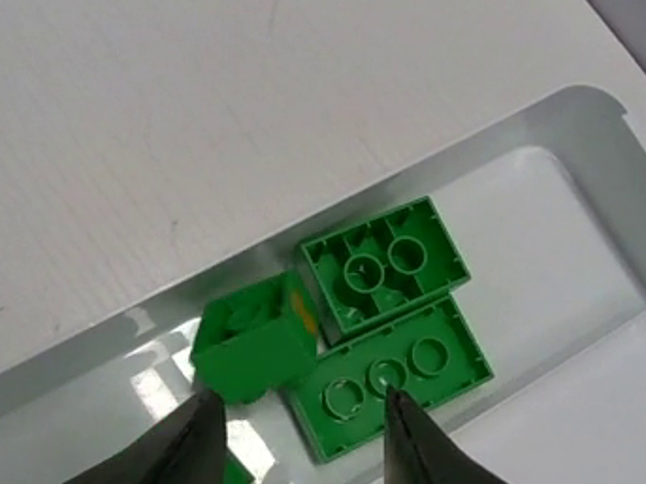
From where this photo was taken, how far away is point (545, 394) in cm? Its depth is about 25.1 cm.
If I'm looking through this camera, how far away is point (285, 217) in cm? Its depth is about 26.3 cm.
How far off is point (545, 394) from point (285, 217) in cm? Somewhere around 11.0 cm.
